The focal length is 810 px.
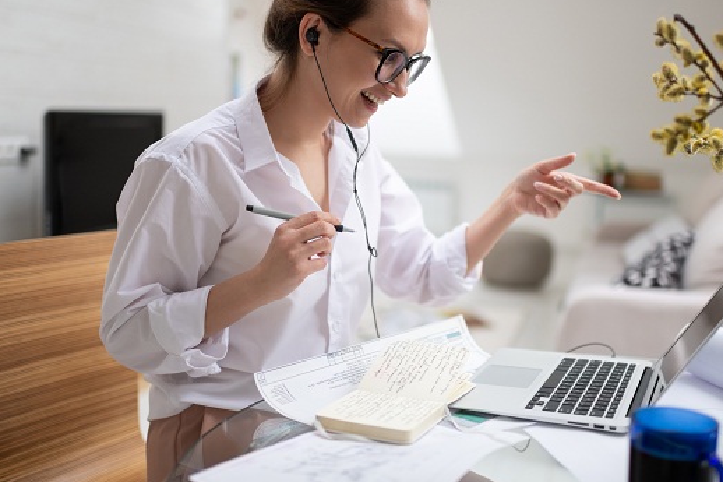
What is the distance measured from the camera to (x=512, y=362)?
4.16 feet

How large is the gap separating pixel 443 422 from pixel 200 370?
449 millimetres

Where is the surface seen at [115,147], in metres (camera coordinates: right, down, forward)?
(-1.07, -0.41, 3.53)

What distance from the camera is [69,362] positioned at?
4.96ft

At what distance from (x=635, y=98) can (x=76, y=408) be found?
14.6 ft

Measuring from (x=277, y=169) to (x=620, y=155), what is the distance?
14.8 feet

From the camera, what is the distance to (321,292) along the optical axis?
1.45 meters

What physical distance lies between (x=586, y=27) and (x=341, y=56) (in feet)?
12.3

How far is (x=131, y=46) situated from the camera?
3759 millimetres

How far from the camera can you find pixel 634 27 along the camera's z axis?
4.64 meters

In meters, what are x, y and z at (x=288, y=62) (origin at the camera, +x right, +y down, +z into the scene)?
(-0.14, -0.33, 1.50)

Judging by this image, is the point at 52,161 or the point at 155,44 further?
the point at 155,44

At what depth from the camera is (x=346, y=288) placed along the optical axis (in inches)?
58.8

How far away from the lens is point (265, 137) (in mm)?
1416

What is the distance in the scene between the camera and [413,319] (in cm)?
439

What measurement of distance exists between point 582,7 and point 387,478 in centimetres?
428

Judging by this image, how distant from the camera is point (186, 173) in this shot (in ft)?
4.27

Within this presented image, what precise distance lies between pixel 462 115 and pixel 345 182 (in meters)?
4.34

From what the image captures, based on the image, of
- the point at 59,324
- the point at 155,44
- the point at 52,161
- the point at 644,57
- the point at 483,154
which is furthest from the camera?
the point at 483,154

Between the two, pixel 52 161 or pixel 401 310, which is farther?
pixel 401 310

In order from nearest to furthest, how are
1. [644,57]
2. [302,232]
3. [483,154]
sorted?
[302,232] < [644,57] < [483,154]

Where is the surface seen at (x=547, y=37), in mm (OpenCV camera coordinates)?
(1142, -1249, 4899)

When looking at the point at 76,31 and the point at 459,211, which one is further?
the point at 459,211
